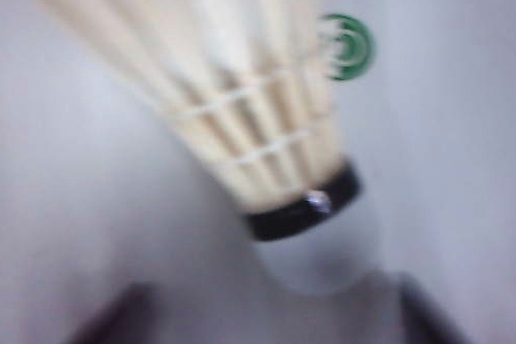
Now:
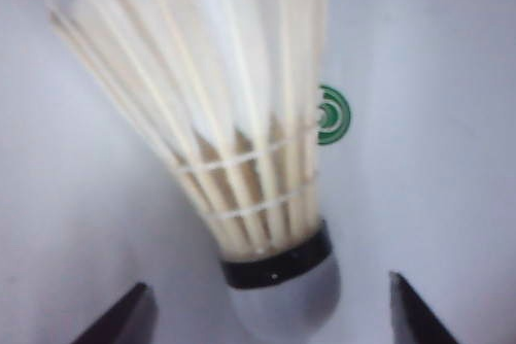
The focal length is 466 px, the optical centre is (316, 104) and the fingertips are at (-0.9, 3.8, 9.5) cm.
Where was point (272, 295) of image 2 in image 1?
[302, 242]
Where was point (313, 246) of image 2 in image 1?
[341, 187]
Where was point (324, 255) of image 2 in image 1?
[357, 195]
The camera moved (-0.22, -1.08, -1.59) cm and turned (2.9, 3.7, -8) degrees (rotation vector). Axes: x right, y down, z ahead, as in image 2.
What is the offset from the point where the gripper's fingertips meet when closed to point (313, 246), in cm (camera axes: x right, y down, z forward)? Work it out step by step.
In image 1: (341, 187)
Lens distortion: small
Corrected for the turn = (341, 187) rotated by (-2.9, -3.7, 8) degrees = (298, 212)
Parallax in y = 212 - 246 = -34 px
Pixels from centre = 212 - 104 = 108 px
Depth = (focal length * move down - pixels from centre * move ahead) / parallax = (466 * (-1.08) - 108 * (-1.59)) / (-34) = (-503.28 - (-171.72)) / (-34) = -331.56 / (-34) = 9.8 cm
Right of the camera = (x - centre x) * depth / focal length = (313 - 316) * 9.8 / 466 = -0.1 cm
Down from the camera = (y - centre y) * depth / focal length = (246 - 104) * 9.8 / 466 = 3.0 cm
From the fingertips = (right, down, depth) - fingertips = (-0.1, 3.0, 9.8) - (-0.9, 3.8, 9.5) = (0.8, -0.8, 0.3) cm
Would closing now pinch that exact spot? maybe
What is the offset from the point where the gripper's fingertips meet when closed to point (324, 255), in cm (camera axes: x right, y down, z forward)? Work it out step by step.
In image 1: (357, 195)
Lens distortion: small
Corrected for the turn = (357, 195) rotated by (-2.9, -3.7, 8) degrees = (312, 222)
Parallax in y = 222 - 255 = -33 px
Pixels from centre = 222 - 104 = 118 px
Depth = (focal length * move down - pixels from centre * move ahead) / parallax = (466 * (-1.08) - 118 * (-1.59)) / (-33) = (-503.28 - (-187.62)) / (-33) = -315.66 / (-33) = 9.6 cm
Right of the camera = (x - centre x) * depth / focal length = (324 - 316) * 9.6 / 466 = 0.2 cm
Down from the camera = (y - centre y) * depth / focal length = (255 - 104) * 9.6 / 466 = 3.1 cm
From the fingertips = (right, down, depth) - fingertips = (0.2, 3.1, 9.6) - (-0.9, 3.8, 9.5) = (1.1, -0.7, 0.1) cm
Would closing now pinch that exact spot? yes
